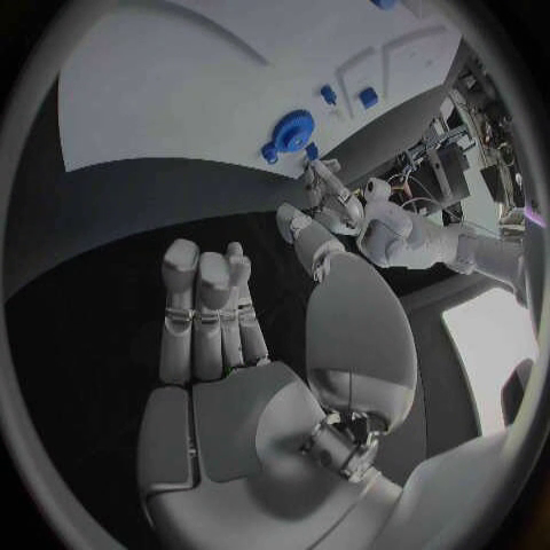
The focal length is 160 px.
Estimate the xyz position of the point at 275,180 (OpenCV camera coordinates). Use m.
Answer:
(0.011, -0.168, 0.322)

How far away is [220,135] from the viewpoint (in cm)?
13.8

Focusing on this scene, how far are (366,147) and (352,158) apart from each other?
56 millimetres

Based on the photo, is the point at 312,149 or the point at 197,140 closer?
the point at 197,140

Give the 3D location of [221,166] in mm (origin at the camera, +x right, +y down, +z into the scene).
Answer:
(-69, -121, 192)

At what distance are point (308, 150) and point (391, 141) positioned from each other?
1.192ft

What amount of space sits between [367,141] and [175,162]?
422 millimetres

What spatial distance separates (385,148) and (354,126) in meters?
0.30

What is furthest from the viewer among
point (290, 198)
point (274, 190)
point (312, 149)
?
point (290, 198)

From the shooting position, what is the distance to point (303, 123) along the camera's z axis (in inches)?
6.10

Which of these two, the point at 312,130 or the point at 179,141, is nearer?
the point at 179,141

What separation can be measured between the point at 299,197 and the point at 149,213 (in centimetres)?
48.0

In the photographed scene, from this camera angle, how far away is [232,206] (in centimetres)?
33.7

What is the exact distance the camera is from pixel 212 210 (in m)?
0.30

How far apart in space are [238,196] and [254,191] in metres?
0.04

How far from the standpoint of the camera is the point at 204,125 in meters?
0.12

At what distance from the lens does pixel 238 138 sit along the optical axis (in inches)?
6.07

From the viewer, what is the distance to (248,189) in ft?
0.98

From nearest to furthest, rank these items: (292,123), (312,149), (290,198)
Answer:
(292,123), (312,149), (290,198)

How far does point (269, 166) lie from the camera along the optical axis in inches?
9.86

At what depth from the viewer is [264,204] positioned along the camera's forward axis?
0.43 meters

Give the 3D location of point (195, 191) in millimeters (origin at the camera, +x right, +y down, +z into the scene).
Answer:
(-116, -102, 210)

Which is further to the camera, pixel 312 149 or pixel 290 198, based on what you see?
pixel 290 198
